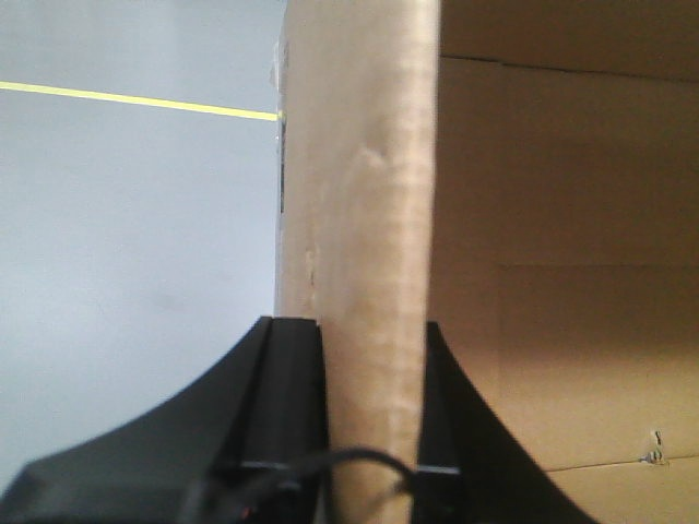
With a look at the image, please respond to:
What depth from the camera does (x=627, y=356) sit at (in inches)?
15.94

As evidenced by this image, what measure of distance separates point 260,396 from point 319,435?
0.01 metres

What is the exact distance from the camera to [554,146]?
397 mm

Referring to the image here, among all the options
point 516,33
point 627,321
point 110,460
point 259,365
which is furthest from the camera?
point 627,321

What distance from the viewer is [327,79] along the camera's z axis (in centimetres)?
12.2

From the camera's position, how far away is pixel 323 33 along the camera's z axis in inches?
5.11

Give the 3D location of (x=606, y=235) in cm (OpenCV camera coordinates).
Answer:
(20.6, -0.3, 41.7)

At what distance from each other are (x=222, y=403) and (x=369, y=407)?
2.1 centimetres

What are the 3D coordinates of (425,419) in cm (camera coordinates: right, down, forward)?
(1.3, 2.6, 7.9)

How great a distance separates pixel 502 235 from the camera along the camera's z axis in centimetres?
38.1

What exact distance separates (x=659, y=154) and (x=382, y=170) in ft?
1.46

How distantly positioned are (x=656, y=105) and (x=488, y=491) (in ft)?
1.55

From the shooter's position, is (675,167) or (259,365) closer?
(259,365)

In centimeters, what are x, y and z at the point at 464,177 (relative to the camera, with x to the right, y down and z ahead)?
(8.8, -4.2, 37.5)

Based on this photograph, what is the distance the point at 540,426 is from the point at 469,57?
0.25 m

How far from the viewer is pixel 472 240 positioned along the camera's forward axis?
37.7 cm

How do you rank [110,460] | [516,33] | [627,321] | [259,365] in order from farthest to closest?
[627,321] > [516,33] > [259,365] > [110,460]

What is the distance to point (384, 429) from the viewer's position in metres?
0.07

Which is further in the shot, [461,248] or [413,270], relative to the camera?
[461,248]

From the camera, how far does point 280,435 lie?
0.251ft

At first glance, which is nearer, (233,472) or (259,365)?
(233,472)

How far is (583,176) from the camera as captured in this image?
1.331 ft

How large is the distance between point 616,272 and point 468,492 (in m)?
0.41
